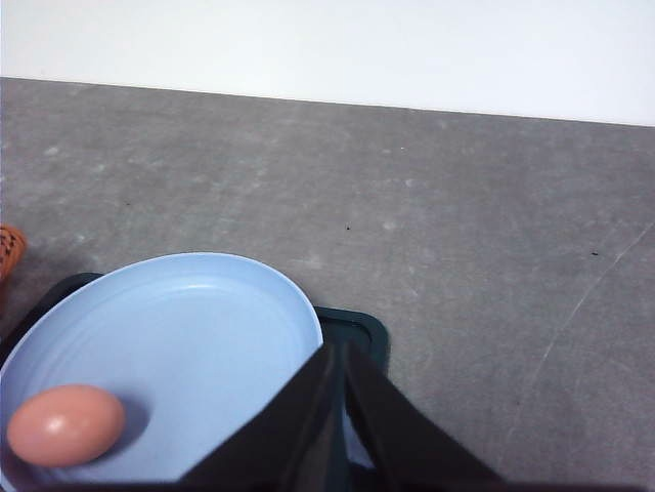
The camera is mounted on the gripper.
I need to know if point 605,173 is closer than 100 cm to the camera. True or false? true
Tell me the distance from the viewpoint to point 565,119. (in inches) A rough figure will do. It's about 25 in away.
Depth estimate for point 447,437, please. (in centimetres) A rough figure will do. Around 8 cm.
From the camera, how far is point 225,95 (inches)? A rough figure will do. Looks like 27 in.
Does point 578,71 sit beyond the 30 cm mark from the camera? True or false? true
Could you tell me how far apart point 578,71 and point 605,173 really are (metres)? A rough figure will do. My estimate is 0.16 m.
